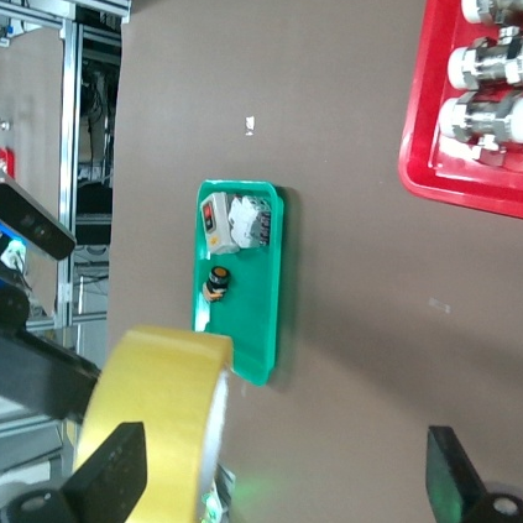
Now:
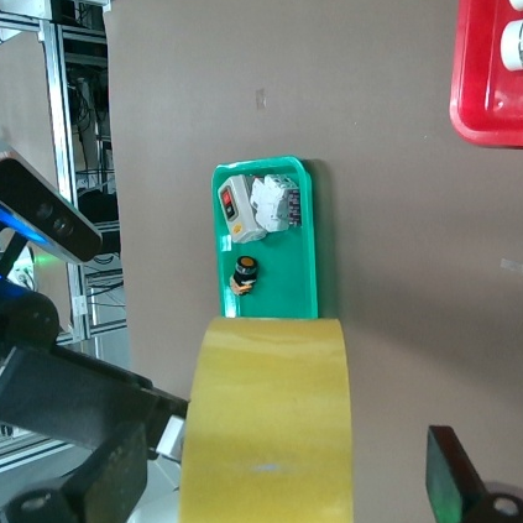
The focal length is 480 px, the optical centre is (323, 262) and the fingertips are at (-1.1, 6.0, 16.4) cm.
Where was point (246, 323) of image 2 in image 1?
[160, 328]
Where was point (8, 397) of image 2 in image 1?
out of view
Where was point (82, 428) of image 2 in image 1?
[29, 395]
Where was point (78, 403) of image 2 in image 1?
[29, 376]
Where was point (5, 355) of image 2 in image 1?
out of view
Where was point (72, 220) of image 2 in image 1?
[50, 228]
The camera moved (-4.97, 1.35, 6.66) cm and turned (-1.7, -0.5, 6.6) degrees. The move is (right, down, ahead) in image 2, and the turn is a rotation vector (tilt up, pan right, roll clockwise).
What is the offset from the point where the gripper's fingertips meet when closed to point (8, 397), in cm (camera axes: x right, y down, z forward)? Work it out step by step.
Match in image 1: out of view, so can't triangulate
Depth by eye ≈ 18.7 cm
Right of the camera = (x − centre x) × depth ÷ focal length = (8 − 323) × 18.7 ÷ 480 = -12.3 cm
Down from the camera = (y − centre y) × depth ÷ focal length = (397 − 262) × 18.7 ÷ 480 = 5.3 cm
From the fingertips = (right, down, depth) − fingertips = (-12.3, 5.3, 18.7) − (-1.1, 6.0, 16.4) = (-11.2, -0.7, 2.3) cm
Is that point where the fingertips would close? no
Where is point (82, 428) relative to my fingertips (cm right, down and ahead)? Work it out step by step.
Match in image 1: (29, 395)
Lens distortion: small
With the camera's turn undone = (29, 395) rotated by (1.7, 0.5, -6.6) degrees = (53, 411)
Shift in x = 53 − 82 = -29 px
Pixels from centre = 53 − 323 = -270 px
Depth = (focal length × move right − pixels from centre × move ahead) ÷ shift = (480 × (-4.97) − (-270) × 6.66) ÷ (-29) = (-2385.6 − (-1798.2)) ÷ (-29) = -587.4 ÷ (-29) = 20.3 cm
Right of the camera = (x − centre x) × depth ÷ focal length = (82 − 323) × 20.3 ÷ 480 = -10.2 cm
Down from the camera = (y − centre y) × depth ÷ focal length = (428 − 262) × 20.3 ÷ 480 = 7.0 cm
From the fingertips = (right, down, depth) − fingertips = (-10.2, 7.0, 20.3) − (-1.1, 6.0, 16.4) = (-9.1, 1.0, 3.9) cm
Is that point where the fingertips would close? no
